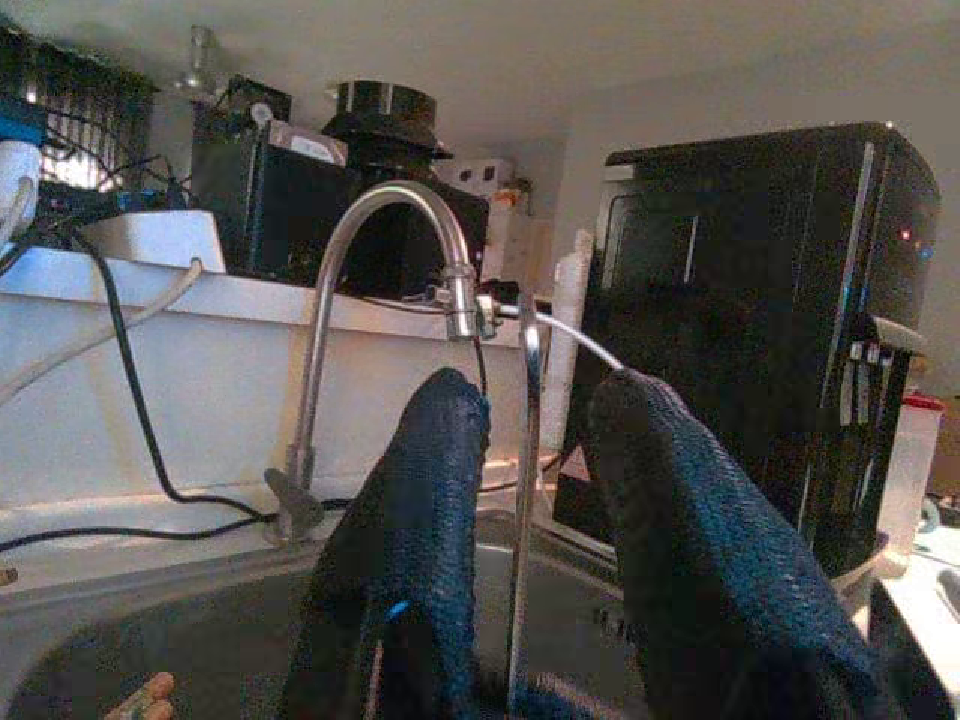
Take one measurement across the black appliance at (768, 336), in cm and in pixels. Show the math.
Actual size ≈ 35.6 cm
Edges: (586, 309), (909, 357)
Size in pixels = √((909 − 586)² + (357 − 309)²) = 327 px
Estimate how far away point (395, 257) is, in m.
0.720
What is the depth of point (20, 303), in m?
0.430
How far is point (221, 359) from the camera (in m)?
0.541
